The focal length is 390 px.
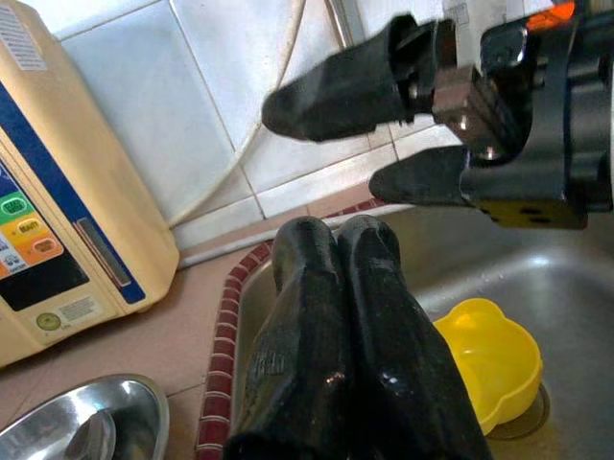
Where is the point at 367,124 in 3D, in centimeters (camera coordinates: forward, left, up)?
(12.3, -1.8, 3.3)

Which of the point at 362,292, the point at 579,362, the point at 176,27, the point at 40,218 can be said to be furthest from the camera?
the point at 176,27

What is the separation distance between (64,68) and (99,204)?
13.5 centimetres

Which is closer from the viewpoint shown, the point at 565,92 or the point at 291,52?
the point at 565,92

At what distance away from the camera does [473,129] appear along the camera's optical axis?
9.9 cm

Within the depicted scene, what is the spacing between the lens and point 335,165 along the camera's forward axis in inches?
19.15

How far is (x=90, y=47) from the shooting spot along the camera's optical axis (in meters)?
0.412

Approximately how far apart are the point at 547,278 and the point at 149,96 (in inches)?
19.78

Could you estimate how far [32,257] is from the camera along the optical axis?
31.2cm

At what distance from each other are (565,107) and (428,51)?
3.8cm

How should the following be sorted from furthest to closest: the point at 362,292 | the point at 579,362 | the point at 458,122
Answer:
the point at 579,362 → the point at 458,122 → the point at 362,292

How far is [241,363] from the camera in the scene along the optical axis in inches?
11.77

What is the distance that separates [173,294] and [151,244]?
0.065 metres

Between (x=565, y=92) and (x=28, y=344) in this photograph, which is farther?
(x=28, y=344)

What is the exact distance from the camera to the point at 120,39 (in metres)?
0.413

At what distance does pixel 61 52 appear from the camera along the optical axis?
35.3cm

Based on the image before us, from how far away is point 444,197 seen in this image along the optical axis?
0.495 ft

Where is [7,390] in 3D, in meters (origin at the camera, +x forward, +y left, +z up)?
(0.341, 0.271, -0.145)

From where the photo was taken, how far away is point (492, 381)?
1.132 ft

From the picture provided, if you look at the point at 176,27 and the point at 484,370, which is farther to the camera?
the point at 176,27

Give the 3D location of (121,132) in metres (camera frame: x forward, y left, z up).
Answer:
(0.443, 0.219, 0.111)

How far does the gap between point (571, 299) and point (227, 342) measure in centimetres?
36.3
